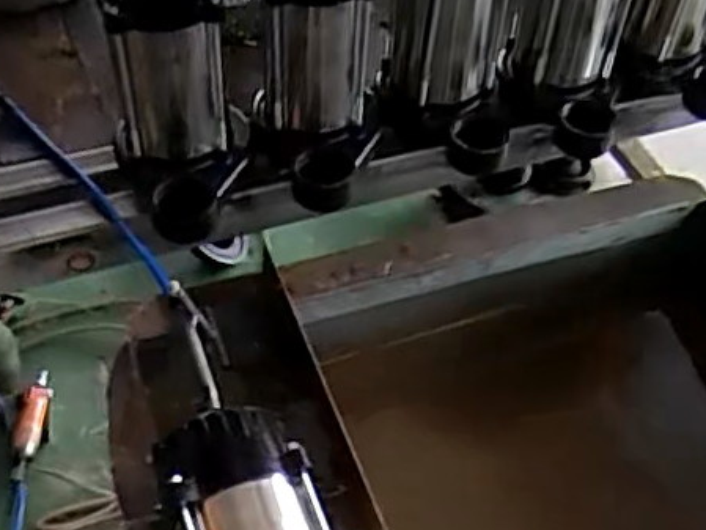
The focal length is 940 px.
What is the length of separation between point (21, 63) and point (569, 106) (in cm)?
53.1

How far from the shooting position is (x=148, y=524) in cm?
63.3

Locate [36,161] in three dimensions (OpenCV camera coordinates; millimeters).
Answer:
(-279, -91, 854)

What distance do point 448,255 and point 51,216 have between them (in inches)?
13.40

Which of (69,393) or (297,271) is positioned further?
(69,393)

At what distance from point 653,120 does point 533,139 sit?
0.491 ft

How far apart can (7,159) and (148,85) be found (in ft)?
0.596

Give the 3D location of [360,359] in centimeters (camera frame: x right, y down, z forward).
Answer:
(0.8, 8.7, 85.7)

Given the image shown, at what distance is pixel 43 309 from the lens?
170.5 centimetres

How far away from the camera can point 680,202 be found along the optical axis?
0.874 metres

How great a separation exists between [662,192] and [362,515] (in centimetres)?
44.4

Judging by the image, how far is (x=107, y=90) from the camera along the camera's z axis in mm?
913

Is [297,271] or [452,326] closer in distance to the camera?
[297,271]

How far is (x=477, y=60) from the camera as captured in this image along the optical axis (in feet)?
2.951

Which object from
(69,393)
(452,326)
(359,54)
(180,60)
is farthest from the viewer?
(69,393)

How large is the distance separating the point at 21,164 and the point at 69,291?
87.6 cm

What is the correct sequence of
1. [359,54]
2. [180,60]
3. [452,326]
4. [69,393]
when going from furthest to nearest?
[69,393] → [452,326] → [359,54] → [180,60]

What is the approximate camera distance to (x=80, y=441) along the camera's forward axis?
5.100ft

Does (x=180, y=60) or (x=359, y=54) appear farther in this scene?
(x=359, y=54)

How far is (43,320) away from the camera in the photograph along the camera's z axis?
1.705m

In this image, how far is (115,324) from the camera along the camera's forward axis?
165.3cm

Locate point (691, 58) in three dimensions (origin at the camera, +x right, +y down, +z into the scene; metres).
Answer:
(0.348, -0.211, 0.956)

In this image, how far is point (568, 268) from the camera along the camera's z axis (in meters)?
0.867
